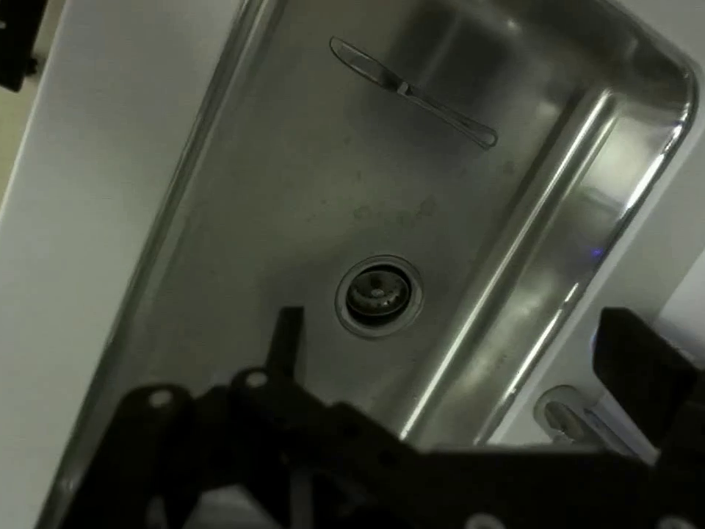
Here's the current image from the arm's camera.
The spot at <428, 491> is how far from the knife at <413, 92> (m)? Measured in 3D, the distance from the knife at <413, 92> to the spot at <428, 491> is 0.611 m.
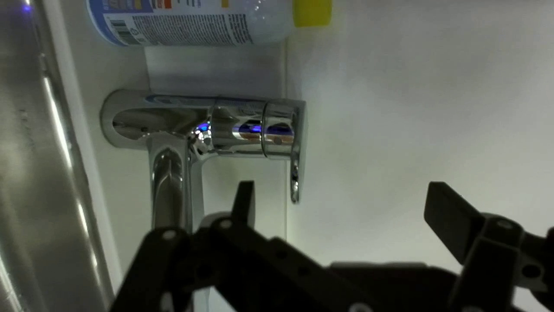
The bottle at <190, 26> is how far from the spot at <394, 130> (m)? Measured in 3D, the distance from the spot at <394, 130> to the bottle at <190, 26> is 0.222 m.
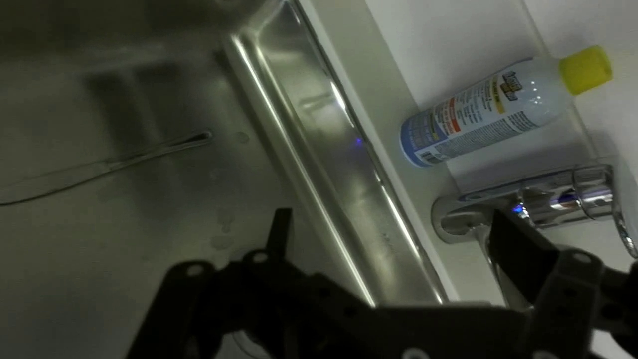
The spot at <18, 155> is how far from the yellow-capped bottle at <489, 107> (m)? Measured in 3D, the distance from the yellow-capped bottle at <489, 107> to the spot at <18, 155> is 0.469 m.
